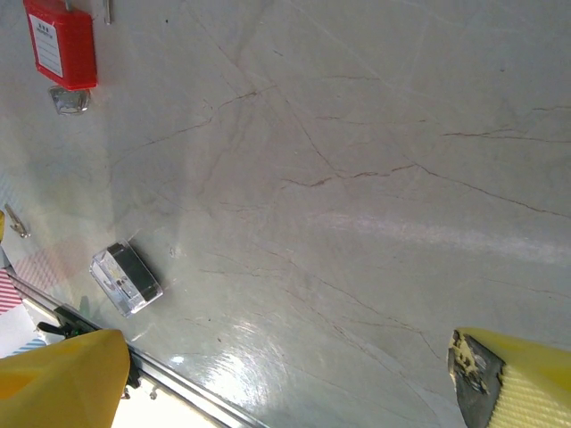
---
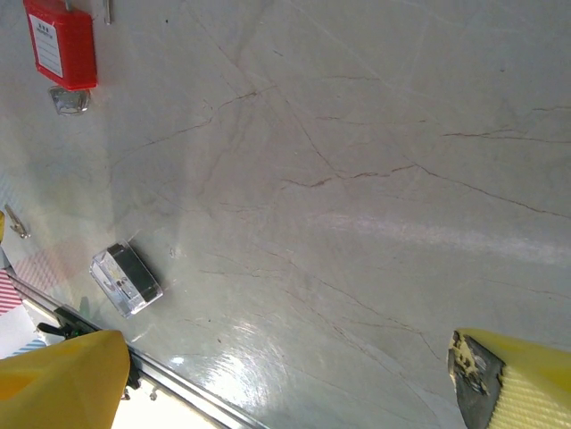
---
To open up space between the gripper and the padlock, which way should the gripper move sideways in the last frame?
right
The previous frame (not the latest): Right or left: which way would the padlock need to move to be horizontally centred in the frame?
right
